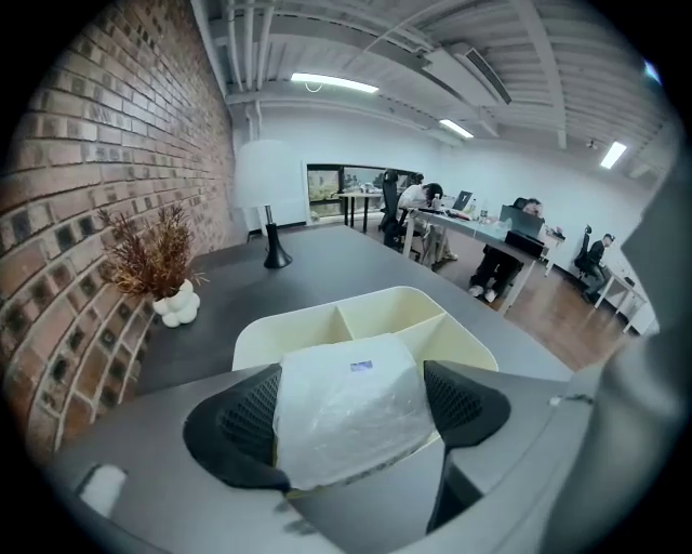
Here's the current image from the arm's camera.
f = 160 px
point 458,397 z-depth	5 cm.
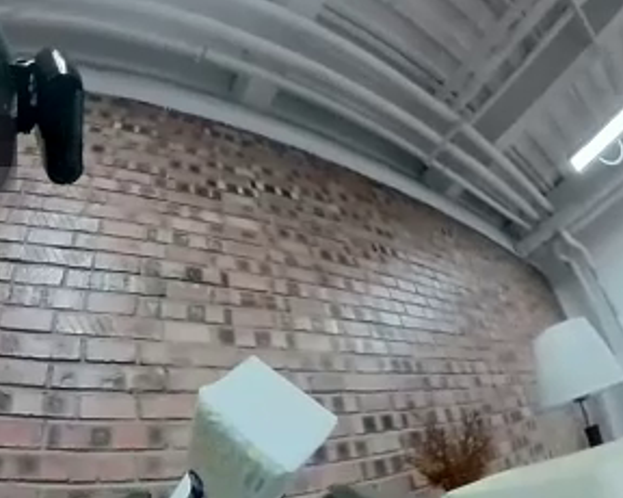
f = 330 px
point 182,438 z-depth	53 cm.
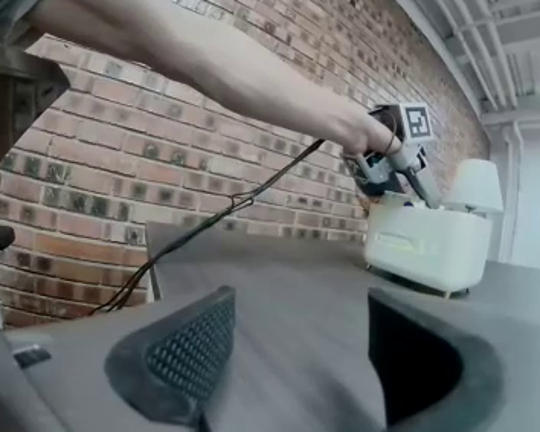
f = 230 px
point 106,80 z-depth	48 cm.
